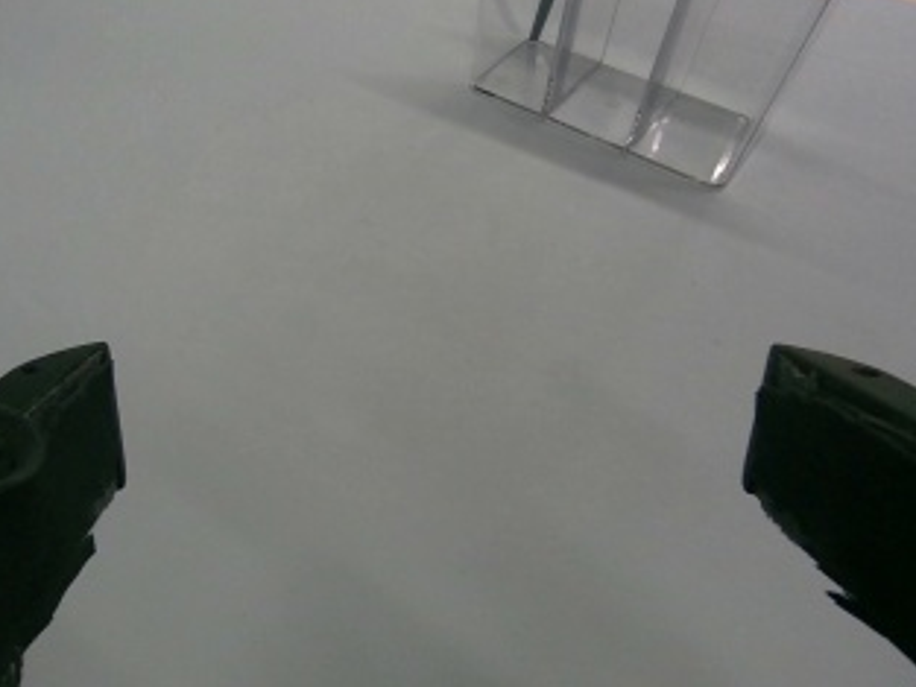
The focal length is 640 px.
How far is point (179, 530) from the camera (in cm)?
19.0
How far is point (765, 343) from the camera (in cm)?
22.2
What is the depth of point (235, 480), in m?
0.199
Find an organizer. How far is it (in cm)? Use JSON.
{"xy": [654, 65], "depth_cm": 24.8}
